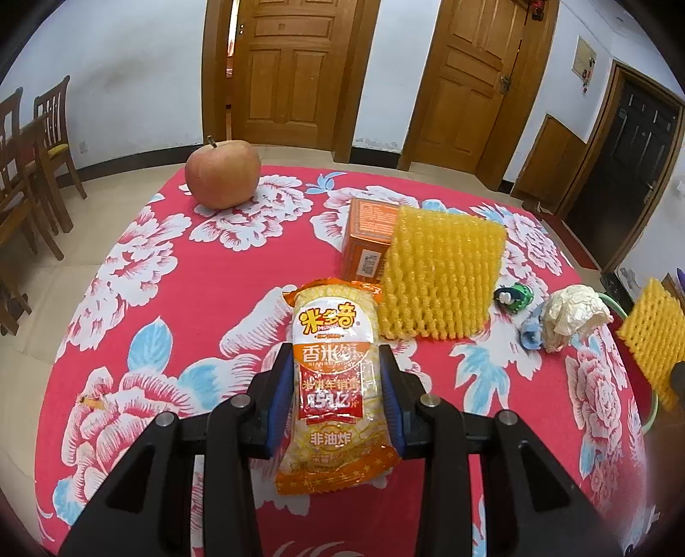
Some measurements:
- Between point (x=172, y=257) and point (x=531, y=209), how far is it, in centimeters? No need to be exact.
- about 249 centimeters
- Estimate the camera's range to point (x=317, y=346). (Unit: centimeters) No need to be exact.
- about 11 centimeters
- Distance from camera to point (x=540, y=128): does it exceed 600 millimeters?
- yes
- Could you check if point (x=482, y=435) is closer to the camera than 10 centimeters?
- yes
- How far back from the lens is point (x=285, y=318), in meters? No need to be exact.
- about 0.16 meters
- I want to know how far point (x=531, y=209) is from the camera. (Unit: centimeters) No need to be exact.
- about 177 centimeters
